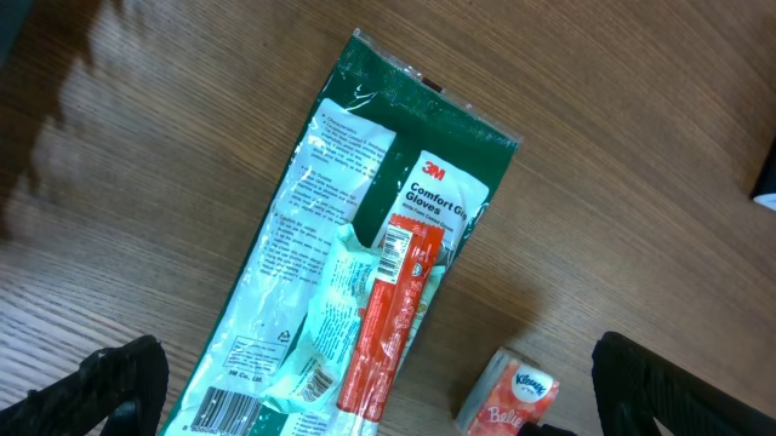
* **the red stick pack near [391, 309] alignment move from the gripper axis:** 0.2 centimeters to the right; 7.6 centimeters down
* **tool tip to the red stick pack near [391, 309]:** 13.6 centimeters
